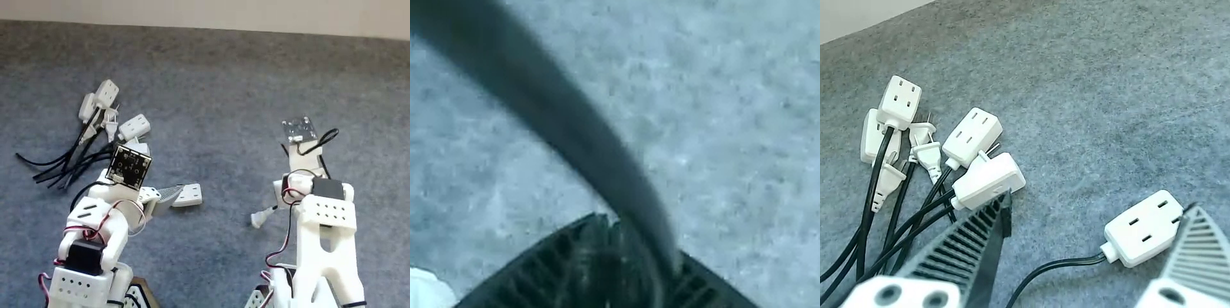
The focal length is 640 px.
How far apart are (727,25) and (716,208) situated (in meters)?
0.05

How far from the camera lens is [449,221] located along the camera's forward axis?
16.5 cm

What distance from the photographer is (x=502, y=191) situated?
16.5 centimetres

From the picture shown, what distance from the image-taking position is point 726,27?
162mm

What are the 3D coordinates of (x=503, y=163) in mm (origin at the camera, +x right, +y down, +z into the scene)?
(-28, 2, 164)

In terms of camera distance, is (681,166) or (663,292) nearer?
(663,292)

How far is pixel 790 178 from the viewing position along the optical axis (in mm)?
170

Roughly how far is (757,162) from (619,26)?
51 millimetres

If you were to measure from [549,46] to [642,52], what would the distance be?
0.91 inches

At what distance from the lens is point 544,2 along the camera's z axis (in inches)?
6.23

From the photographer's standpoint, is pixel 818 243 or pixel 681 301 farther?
pixel 818 243

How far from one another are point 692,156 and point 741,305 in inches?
2.68

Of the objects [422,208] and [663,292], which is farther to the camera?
[422,208]

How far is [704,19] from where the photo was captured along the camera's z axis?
16.1 cm

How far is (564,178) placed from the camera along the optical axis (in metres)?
0.17

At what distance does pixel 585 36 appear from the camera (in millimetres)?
160

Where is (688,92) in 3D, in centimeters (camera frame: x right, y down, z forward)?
(1.9, -1.6, 16.4)

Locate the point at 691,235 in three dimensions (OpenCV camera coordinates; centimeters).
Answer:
(2.0, 2.2, 17.1)

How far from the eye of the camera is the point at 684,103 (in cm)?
16.4
